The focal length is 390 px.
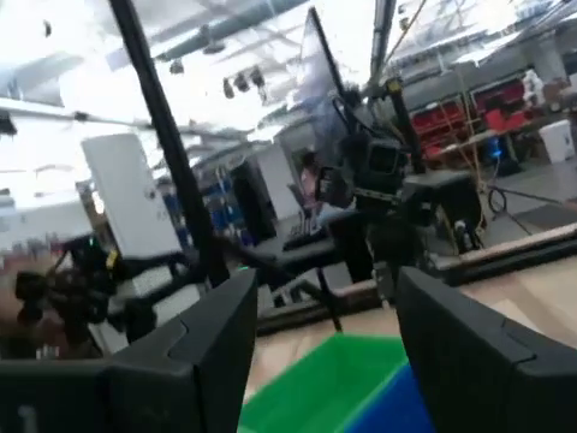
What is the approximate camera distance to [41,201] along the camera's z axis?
3.444 meters

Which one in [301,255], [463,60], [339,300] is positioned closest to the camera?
[339,300]

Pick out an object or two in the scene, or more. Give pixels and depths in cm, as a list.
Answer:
- green baskets (325, 385): 39.8 cm

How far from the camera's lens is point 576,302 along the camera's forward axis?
54.0 cm

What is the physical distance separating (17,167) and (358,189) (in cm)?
377.7

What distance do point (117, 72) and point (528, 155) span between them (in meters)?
4.539

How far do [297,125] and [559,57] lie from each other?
2.981 metres

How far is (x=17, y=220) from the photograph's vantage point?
3.263 m

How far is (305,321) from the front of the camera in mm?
838

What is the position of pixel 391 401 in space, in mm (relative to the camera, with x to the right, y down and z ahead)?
(76, 137, 287)

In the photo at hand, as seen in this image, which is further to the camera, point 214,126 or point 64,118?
point 214,126

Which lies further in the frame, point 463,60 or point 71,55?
point 463,60

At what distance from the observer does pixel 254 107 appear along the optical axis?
4.506m

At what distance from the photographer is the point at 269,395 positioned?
0.357 metres

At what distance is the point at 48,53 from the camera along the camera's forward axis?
11.277ft

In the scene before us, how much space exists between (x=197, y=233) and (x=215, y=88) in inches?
158.55

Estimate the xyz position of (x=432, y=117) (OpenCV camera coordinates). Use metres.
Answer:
(1.634, -1.128, 4.427)

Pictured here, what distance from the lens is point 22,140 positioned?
11.497 ft
